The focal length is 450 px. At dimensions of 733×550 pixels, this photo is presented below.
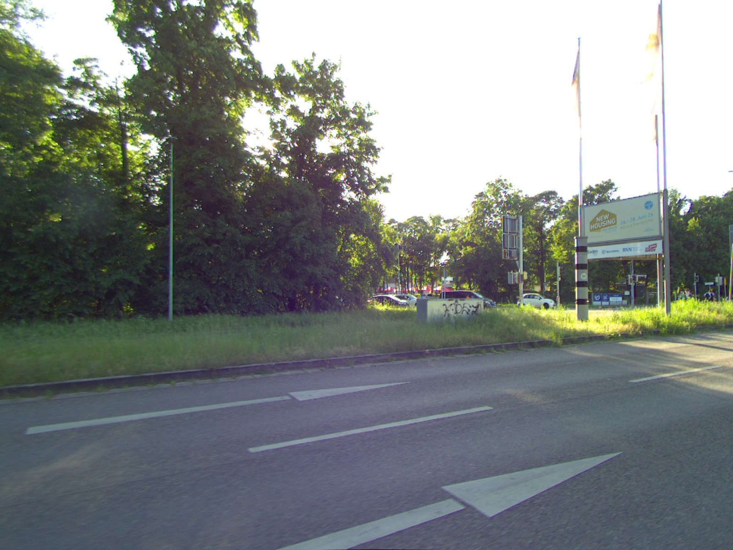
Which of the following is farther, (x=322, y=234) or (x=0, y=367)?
(x=322, y=234)

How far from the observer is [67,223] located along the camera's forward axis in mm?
19821

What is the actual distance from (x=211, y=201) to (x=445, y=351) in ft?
69.0

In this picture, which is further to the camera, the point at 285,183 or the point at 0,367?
the point at 285,183

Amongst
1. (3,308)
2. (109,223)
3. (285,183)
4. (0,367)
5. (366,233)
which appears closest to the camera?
(0,367)

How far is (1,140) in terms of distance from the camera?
17887 mm

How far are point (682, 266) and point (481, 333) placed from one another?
66220 millimetres

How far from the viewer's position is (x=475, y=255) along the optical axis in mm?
62649

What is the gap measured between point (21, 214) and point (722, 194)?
85.9 meters

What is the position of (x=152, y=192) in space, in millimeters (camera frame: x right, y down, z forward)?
(-13075, -4862, 28087)

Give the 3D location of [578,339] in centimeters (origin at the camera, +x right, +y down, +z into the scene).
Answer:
(566, 164, 1183)

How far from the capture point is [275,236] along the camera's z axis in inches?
997

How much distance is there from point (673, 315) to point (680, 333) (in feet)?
3.82

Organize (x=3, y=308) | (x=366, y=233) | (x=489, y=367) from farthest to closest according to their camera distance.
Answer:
(x=366, y=233), (x=3, y=308), (x=489, y=367)

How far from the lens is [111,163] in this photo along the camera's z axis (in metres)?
33.7

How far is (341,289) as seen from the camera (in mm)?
30232

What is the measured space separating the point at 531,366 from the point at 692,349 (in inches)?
199

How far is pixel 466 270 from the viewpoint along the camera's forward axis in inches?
2939

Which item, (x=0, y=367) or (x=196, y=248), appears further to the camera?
(x=196, y=248)

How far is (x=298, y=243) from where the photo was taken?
26211mm

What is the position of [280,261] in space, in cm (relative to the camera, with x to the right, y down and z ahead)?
(-489, -72, 2592)

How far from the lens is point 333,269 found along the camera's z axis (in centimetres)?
2808

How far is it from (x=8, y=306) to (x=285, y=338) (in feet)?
54.1
